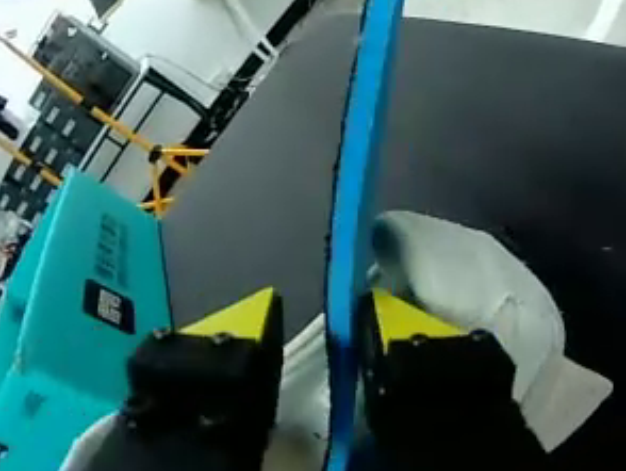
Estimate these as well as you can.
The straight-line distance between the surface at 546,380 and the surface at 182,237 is 495 millimeters.
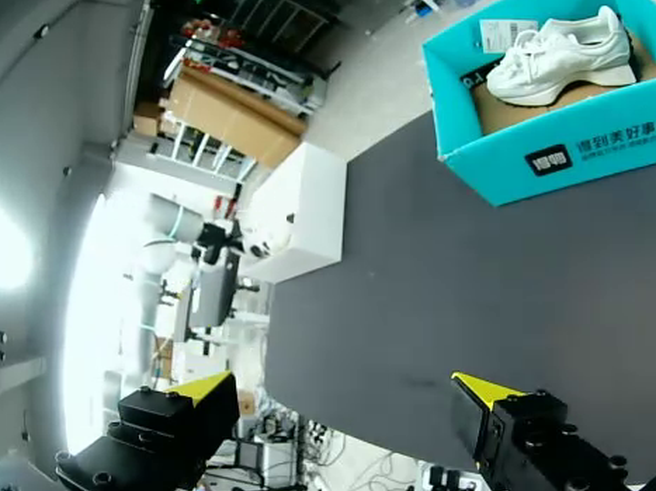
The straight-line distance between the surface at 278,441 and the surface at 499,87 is 2219 millimeters.
